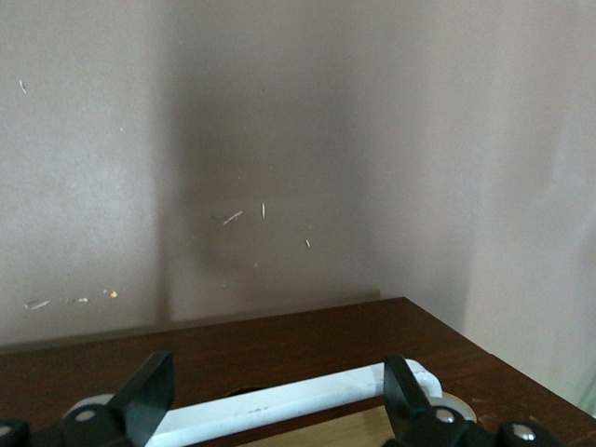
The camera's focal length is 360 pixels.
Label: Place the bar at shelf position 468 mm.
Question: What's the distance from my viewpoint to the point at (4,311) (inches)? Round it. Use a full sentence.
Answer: The point at (4,311) appears at a camera distance of 9 inches.

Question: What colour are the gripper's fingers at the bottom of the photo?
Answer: Black

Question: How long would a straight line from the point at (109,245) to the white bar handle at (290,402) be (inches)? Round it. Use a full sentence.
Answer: The distance of the point at (109,245) from the white bar handle at (290,402) is about 7 inches.

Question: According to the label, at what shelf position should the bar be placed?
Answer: The bar should be placed at shelf position 468 mm.

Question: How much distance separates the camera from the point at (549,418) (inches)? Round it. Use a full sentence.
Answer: The estimated depth of the point at (549,418) from the camera is 7 inches.

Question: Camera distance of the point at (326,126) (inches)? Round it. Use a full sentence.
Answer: The point at (326,126) sits 11 inches from the camera.

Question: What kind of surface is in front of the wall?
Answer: A dark brown wooden surface

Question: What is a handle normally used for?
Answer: It is used for gripping something so it can be pulled, opened or carried.

